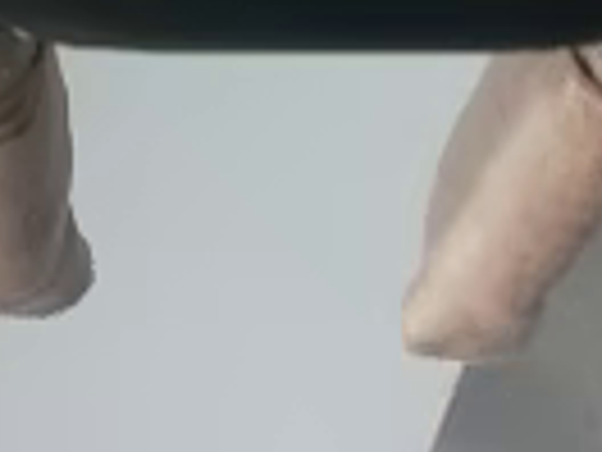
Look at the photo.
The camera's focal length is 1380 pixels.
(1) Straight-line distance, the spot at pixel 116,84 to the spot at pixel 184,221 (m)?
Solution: around 0.18 metres
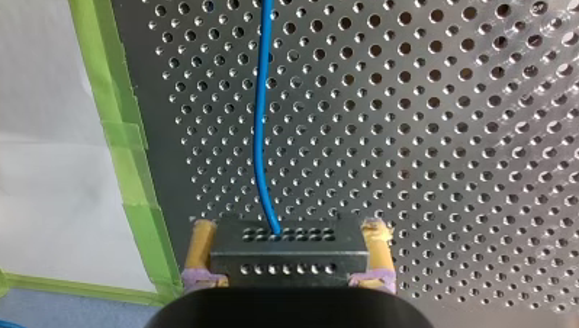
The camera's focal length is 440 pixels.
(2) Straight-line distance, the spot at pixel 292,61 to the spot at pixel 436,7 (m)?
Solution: around 0.10 metres
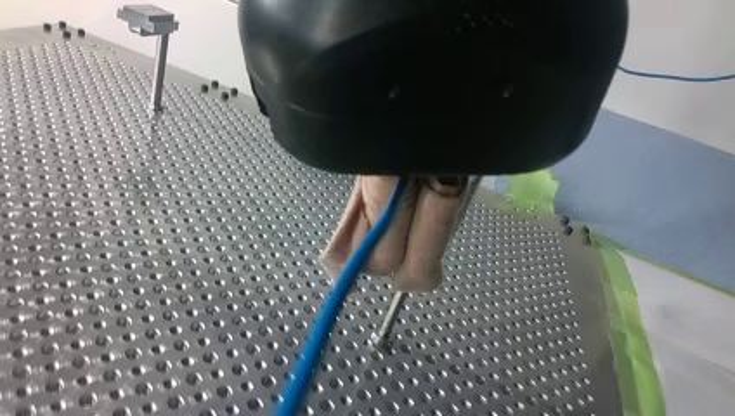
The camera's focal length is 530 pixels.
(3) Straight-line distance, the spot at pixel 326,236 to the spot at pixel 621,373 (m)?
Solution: around 0.29 metres
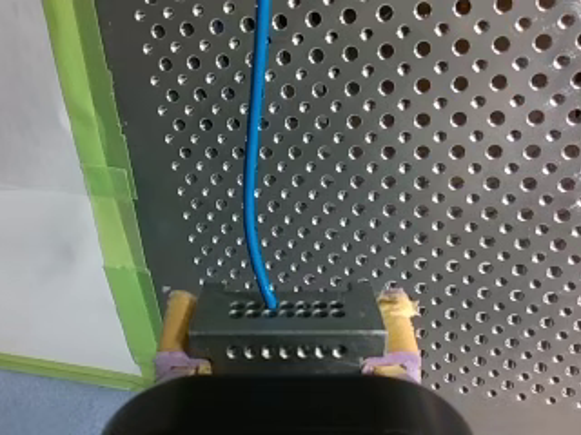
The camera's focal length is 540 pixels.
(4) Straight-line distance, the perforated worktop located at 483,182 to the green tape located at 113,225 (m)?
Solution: around 0.27 metres
